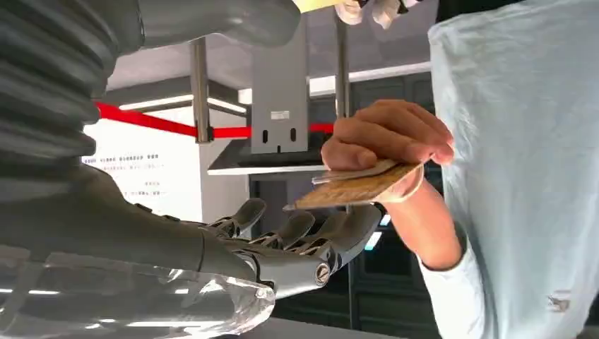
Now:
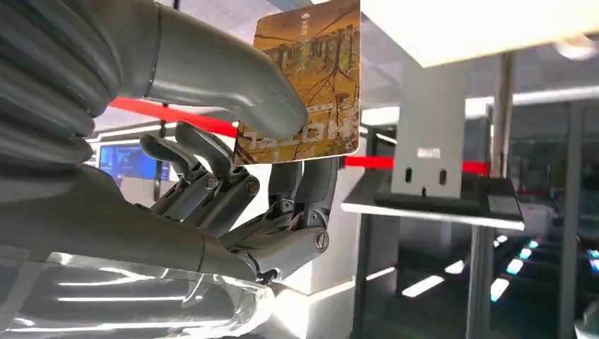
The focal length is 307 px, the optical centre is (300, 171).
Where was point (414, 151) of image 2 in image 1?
[268, 115]
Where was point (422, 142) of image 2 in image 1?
[273, 105]
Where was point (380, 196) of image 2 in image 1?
[242, 159]
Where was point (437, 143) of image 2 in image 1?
[286, 106]
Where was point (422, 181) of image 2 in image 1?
[277, 140]
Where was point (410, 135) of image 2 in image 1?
[262, 101]
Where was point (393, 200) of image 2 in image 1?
[253, 161]
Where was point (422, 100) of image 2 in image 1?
[269, 68]
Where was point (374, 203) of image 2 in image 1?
[237, 165]
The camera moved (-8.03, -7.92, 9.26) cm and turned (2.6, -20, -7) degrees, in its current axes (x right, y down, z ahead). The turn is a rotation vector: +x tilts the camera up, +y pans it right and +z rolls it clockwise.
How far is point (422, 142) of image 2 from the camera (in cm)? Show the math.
In image 1: (273, 105)
Lens distortion: small
Corrected for the turn = (273, 105) rotated by (-2.6, 20, 7) degrees = (389, 121)
Parallax in x = 389 - 422 = -33 px
Pixels from centre = 389 - 300 = 89 px
Depth = (focal length * move right - pixels from centre * move ahead) / parallax = (307 * (-8.03) - 89 * 9.26) / (-33) = (-2465.21 - 824.14) / (-33) = -3289.35 / (-33) = 99.7 cm
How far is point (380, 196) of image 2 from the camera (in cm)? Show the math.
In image 1: (242, 159)
Lens distortion: small
Corrected for the turn = (242, 159) rotated by (-2.6, 20, 7) degrees = (351, 173)
Parallax in x = 351 - 380 = -29 px
Pixels from centre = 351 - 300 = 51 px
Depth = (focal length * move right - pixels from centre * move ahead) / parallax = (307 * (-8.03) - 51 * 9.26) / (-29) = (-2465.21 - 472.26) / (-29) = -2937.47 / (-29) = 101.3 cm
